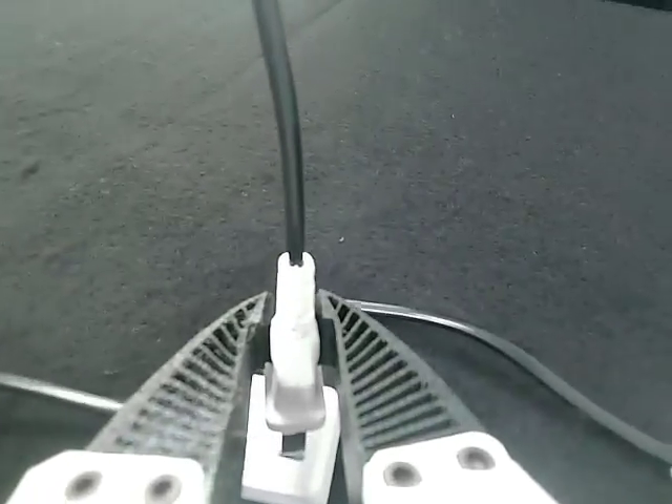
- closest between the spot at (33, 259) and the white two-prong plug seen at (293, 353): The white two-prong plug seen at (293, 353)
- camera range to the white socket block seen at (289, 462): 13.9 centimetres
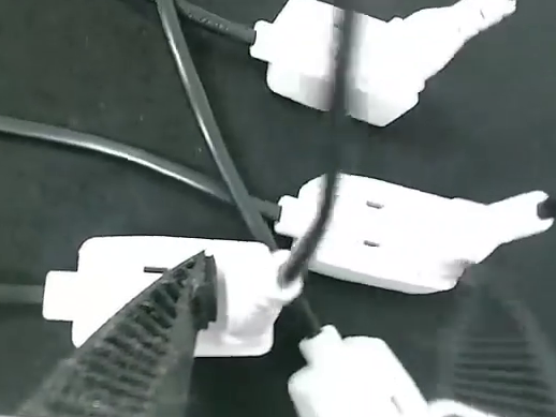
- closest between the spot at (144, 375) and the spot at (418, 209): The spot at (144, 375)
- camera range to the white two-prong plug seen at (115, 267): 11.7 centimetres
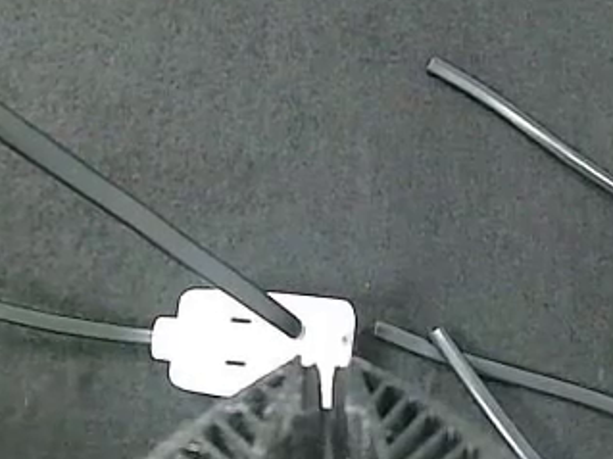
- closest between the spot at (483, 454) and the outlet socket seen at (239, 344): The spot at (483, 454)
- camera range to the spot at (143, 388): 25.8 centimetres
